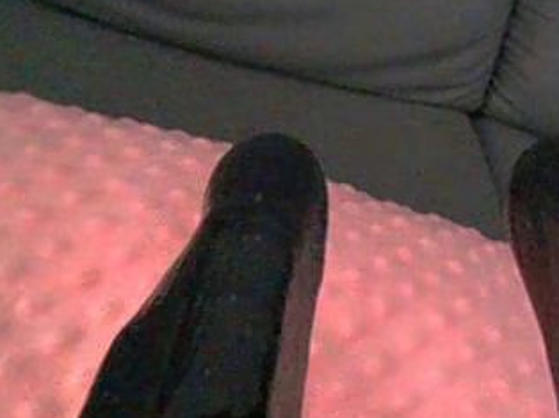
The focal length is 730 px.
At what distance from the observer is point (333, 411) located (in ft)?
0.95

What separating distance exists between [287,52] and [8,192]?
0.922 feet

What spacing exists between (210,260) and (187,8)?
47.9 cm

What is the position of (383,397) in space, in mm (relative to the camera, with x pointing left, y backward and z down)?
(-43, -298, 76)

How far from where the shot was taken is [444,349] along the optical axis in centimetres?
32.0

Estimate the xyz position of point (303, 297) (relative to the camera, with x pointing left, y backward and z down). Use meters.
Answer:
(-0.003, -0.079, 0.009)

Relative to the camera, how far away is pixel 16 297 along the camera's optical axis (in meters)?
0.30

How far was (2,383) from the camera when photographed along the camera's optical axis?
10.94 inches

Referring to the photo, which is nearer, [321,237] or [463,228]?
[321,237]

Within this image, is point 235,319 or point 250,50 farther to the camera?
point 250,50

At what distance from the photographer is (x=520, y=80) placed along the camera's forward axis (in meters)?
0.61

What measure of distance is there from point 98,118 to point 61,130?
0.075ft

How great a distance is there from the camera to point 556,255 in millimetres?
86

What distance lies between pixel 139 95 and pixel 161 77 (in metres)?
0.03

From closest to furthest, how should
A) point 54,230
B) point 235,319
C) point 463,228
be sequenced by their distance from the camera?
point 235,319, point 54,230, point 463,228

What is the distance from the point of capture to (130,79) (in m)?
0.50

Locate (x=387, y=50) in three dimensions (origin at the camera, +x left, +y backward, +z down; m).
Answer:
(-0.087, -0.569, -0.128)

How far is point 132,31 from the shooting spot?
1.743 ft

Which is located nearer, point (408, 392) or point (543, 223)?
point (543, 223)

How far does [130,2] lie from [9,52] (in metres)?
0.09

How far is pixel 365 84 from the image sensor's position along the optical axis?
58.0 centimetres

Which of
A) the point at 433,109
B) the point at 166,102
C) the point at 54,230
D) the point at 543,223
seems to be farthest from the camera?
the point at 433,109

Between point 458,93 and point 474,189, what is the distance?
3.98 inches
